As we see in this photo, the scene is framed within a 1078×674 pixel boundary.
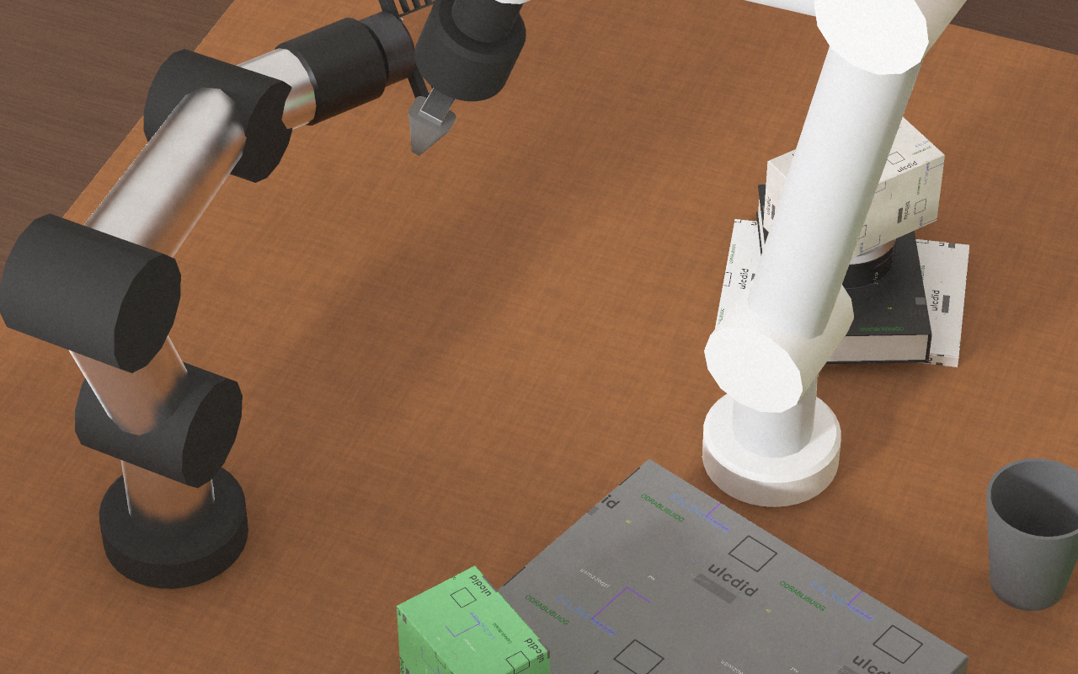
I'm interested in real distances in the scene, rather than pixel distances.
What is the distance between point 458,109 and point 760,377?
53.5 centimetres

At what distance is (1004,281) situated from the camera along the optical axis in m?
2.385

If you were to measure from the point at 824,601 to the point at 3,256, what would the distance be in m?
1.503

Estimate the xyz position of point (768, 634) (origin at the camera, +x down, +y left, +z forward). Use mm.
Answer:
(210, -162, 2045)

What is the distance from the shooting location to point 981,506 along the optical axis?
220.7cm

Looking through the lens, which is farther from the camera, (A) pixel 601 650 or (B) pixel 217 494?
(B) pixel 217 494

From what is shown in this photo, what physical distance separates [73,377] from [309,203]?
0.894 ft

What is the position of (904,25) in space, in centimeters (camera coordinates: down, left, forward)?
(-19.8, -23.3, 184.1)

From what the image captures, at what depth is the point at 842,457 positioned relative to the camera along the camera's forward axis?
2.244m

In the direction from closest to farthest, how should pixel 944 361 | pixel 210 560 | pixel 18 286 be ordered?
pixel 18 286, pixel 210 560, pixel 944 361

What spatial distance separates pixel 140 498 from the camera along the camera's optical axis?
83.43 inches

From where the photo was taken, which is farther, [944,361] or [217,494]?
[944,361]

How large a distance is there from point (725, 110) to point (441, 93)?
482 mm

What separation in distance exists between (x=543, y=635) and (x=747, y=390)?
0.246 meters

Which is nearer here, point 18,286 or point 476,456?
point 18,286

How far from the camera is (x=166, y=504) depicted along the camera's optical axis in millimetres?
2116

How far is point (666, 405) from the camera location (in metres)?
2.285

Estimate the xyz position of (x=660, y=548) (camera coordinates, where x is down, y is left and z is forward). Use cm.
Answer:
(15.4, -8.8, 210.3)

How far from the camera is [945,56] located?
2.595 metres

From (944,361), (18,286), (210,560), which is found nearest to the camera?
(18,286)

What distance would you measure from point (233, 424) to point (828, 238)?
453 mm

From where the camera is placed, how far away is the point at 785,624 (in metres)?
2.051

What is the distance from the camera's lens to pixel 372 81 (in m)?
2.331
